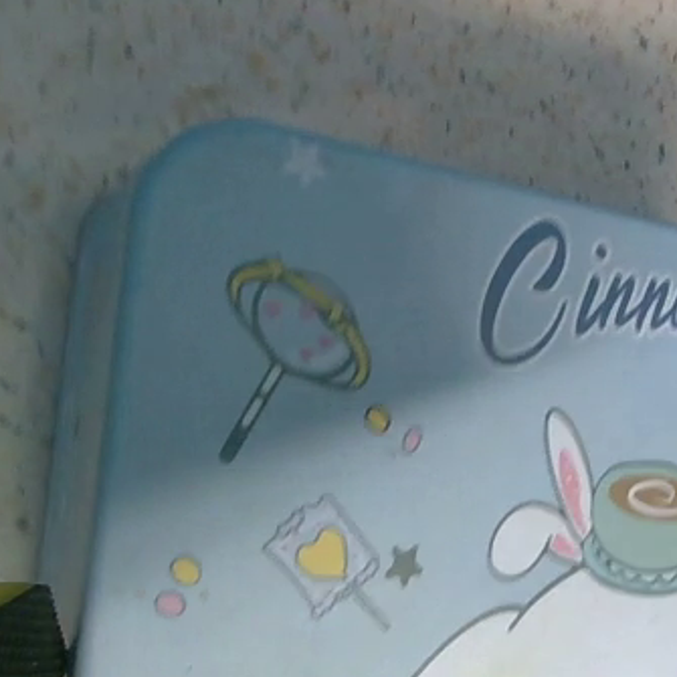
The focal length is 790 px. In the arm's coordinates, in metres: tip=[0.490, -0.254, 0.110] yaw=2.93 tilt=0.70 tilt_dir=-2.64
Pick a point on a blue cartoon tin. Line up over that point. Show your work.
Blue cartoon tin: at (475, 496)
Going straight down, the gripper lands at: (373, 584)
Offset right in the image: about 0.016 m
Offset up in the image: about 0.011 m
Image right, in the arm's axes = (cos(yaw), sin(yaw)) = (cos(2.93), sin(2.93)) = (-0.978, 0.210)
Image up, in the arm's axes = (-sin(yaw), cos(yaw)) = (-0.210, -0.978)
Move = offset right * image right + offset up * image up = 0.016 * (-0.978, 0.210) + 0.011 * (-0.210, -0.978) = (-0.018, -0.007) m
New position = tip + move = (0.490, -0.254) + (-0.018, -0.007) = (0.472, -0.261) m
Length of the move = sqrt((-0.018)^2 + (-0.007)^2) = 0.019 m
Lined up to begin with (within 0.02 m)? 0.019 < 0.02, so yes
